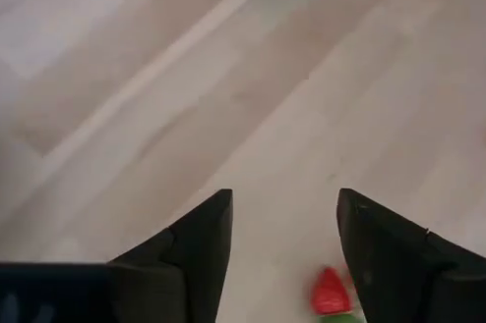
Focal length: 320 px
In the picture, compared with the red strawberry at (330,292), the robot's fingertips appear higher.
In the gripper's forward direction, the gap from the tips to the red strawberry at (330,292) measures 8.7 centimetres.
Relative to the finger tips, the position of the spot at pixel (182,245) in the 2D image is lower.
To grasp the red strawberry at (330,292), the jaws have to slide right.
